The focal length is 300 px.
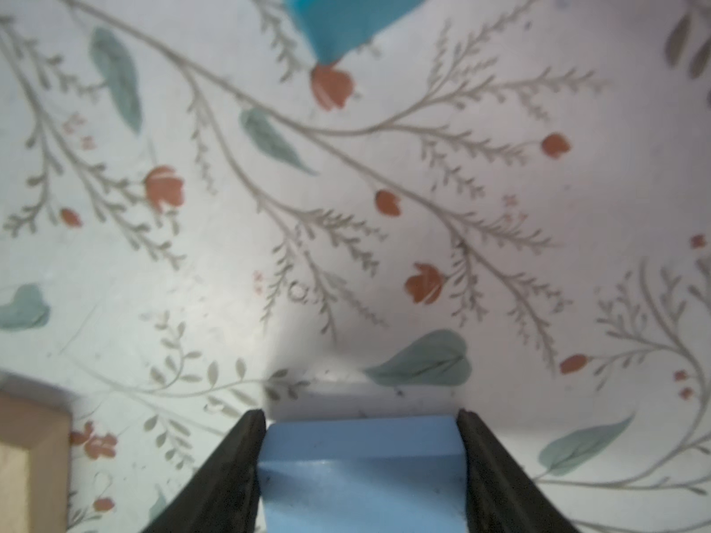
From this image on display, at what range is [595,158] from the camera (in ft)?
0.244

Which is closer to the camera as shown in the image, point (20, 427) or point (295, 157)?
point (295, 157)

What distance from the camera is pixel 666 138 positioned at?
72 millimetres

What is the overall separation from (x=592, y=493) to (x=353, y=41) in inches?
6.10

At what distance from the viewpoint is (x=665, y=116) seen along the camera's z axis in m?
0.071

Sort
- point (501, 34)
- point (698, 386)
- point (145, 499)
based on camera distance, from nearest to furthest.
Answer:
point (501, 34) < point (698, 386) < point (145, 499)

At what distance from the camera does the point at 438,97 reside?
7.3 cm

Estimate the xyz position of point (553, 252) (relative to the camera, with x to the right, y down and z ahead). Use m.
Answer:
(0.055, -0.004, 0.082)

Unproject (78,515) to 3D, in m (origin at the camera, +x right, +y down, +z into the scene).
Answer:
(-0.109, 0.092, 0.122)

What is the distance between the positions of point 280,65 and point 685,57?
96mm

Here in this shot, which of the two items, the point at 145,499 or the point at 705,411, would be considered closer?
the point at 705,411

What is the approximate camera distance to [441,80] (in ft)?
0.235

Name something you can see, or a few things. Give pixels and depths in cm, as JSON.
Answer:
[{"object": "light blue block", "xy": [361, 465], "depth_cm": 8.5}]

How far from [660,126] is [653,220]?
0.074 feet

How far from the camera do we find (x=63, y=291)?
9.5 centimetres

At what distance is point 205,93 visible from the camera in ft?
0.250

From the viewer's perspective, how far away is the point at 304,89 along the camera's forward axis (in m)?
0.074
